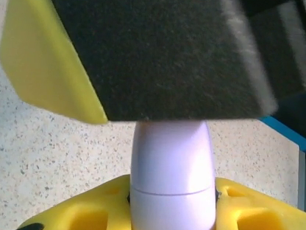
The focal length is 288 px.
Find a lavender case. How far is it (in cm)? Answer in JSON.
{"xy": [170, 170], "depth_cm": 6.5}
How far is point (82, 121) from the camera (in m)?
0.060
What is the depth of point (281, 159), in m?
0.517
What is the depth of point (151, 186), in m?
0.065
